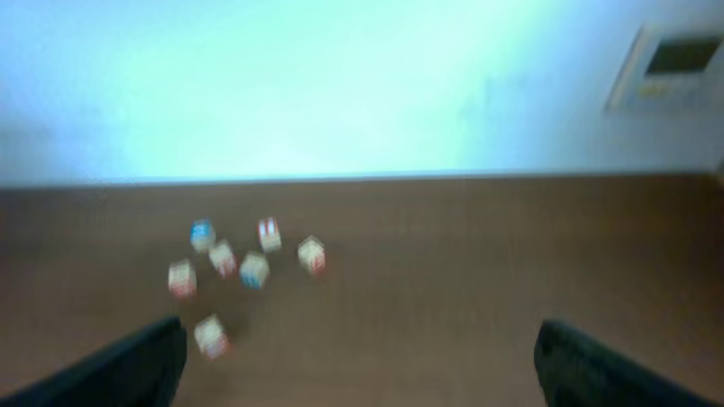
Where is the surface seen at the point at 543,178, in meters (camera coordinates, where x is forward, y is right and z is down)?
(0.678, 0.343, -0.045)

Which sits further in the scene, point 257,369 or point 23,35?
point 23,35

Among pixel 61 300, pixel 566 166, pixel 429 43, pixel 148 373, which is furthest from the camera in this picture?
pixel 566 166

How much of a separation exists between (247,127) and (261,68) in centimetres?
12.0

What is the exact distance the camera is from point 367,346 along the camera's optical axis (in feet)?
1.567

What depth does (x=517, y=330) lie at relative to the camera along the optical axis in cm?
47.7

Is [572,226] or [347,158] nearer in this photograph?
[572,226]

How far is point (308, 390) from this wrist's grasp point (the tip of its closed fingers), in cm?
40.5

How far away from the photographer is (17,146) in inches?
27.96

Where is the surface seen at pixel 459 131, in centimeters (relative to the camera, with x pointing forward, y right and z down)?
(62.9, 17.3, -12.1)

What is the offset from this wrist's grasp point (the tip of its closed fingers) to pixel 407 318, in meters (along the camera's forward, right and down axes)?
(0.407, 0.067, 0.124)

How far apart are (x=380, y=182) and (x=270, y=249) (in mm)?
239

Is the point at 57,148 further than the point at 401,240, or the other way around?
the point at 57,148

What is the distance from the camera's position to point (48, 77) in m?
0.597

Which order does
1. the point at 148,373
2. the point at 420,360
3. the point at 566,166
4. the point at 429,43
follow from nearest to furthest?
the point at 148,373 → the point at 420,360 → the point at 429,43 → the point at 566,166

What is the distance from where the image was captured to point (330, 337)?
0.491 m

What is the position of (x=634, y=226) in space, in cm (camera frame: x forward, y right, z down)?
(58.3, 44.1, 3.9)

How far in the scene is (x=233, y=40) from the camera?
53.5 centimetres

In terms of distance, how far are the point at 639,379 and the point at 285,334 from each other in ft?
1.589

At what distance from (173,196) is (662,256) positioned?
2.764 ft

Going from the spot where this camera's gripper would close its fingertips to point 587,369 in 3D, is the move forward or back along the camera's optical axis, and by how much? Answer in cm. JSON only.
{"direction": "back", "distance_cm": 2.1}

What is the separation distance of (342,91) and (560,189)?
42.2 cm

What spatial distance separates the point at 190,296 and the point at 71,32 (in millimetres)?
433

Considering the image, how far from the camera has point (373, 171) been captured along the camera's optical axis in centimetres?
70.6

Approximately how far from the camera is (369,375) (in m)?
0.452

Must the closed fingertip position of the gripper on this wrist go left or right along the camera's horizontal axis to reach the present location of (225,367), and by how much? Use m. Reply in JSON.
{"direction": "left", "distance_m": 0.172}

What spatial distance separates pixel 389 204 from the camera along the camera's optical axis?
66.1 centimetres
